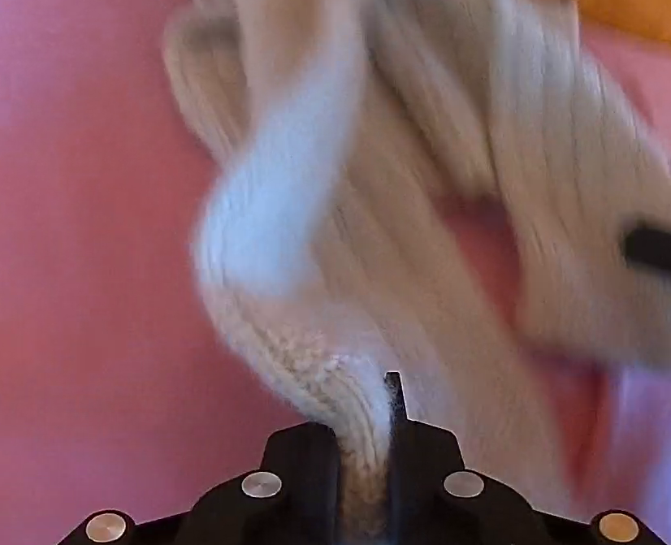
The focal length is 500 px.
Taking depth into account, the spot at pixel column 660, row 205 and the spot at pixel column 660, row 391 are 9 cm apart.
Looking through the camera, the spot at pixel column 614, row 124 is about 21 cm away.
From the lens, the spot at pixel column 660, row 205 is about 20 cm away.
